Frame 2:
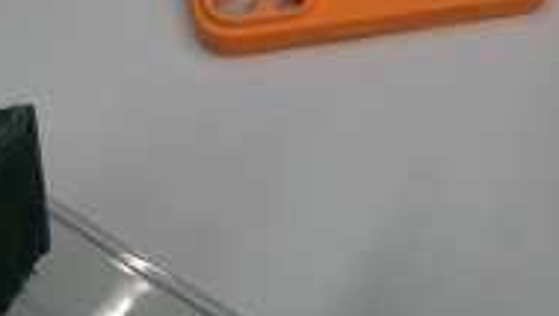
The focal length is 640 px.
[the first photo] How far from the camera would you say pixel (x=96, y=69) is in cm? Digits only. 23.8
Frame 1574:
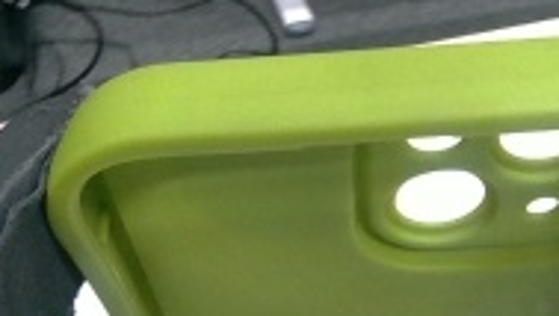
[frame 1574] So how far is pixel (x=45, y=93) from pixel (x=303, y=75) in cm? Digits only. 135.2
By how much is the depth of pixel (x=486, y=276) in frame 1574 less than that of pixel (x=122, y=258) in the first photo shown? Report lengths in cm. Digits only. 10.7
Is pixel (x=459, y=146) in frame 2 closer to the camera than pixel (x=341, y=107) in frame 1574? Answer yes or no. no
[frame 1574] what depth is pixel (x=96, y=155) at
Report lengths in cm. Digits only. 6.7
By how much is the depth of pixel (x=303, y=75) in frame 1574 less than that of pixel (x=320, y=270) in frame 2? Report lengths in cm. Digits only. 12.8
